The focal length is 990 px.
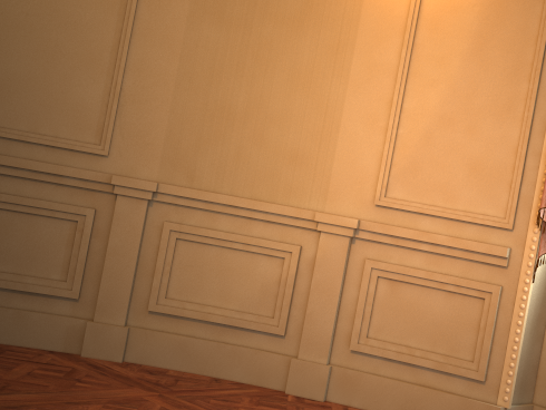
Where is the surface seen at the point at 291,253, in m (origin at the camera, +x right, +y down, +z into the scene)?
(0.09, 0.24, 4.88)

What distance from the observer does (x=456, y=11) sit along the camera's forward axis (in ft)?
15.3

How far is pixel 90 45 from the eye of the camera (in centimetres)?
499

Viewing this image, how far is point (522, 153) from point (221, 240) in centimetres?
154

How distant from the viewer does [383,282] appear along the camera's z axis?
4741 mm

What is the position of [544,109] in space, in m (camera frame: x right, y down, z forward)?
(1.24, -0.44, 4.41)

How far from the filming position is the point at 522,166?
443 cm

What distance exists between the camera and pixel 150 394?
4384 mm

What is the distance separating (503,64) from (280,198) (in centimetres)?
127

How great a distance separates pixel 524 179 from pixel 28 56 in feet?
7.99

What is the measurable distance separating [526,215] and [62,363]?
7.32ft

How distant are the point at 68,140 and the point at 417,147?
1.69 m

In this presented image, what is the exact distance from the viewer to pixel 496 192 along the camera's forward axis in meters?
4.51

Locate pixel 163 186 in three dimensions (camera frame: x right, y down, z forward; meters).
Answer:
(-0.53, -0.09, 4.97)

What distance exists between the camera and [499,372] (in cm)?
444

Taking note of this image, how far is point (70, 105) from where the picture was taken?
4.99 metres

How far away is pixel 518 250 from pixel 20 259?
7.82 feet

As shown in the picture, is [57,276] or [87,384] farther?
[57,276]

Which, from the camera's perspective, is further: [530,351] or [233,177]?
[233,177]

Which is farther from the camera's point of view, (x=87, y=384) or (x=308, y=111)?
(x=308, y=111)

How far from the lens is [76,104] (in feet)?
16.4
